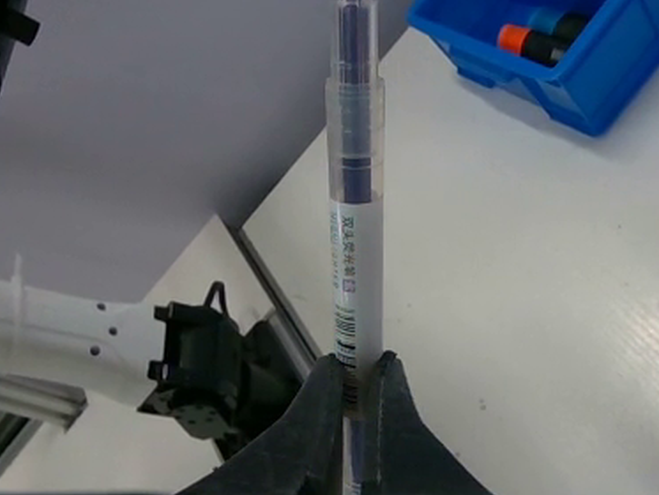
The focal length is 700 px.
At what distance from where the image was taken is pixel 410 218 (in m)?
0.625

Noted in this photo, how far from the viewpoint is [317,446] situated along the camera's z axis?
0.310 feet

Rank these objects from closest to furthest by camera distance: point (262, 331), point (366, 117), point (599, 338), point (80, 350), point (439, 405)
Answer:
point (366, 117) → point (599, 338) → point (80, 350) → point (439, 405) → point (262, 331)

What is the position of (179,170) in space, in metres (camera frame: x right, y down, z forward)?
(-0.165, -0.084, 0.791)

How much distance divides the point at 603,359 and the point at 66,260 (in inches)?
23.29

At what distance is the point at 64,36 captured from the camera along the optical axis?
67.7 cm

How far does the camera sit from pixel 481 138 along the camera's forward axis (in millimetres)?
608

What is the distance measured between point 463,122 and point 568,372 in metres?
0.269

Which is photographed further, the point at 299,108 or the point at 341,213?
the point at 299,108

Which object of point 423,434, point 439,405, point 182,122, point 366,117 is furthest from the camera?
point 182,122

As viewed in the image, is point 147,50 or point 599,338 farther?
point 147,50

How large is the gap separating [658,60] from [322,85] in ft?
1.284

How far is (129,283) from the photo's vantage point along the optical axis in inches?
33.10

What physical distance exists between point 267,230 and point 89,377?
31.1cm

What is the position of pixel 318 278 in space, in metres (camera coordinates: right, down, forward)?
(-0.009, 0.030, 0.673)

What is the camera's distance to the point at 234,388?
53.3 cm

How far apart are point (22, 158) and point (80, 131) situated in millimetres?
62

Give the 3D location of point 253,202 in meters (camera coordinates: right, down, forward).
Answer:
(-0.090, -0.053, 0.846)

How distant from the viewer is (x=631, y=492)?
393 mm

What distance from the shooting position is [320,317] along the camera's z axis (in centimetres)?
64.8

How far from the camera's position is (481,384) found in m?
0.498

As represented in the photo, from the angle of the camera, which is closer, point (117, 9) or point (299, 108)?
point (117, 9)

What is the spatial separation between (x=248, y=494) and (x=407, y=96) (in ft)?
2.164
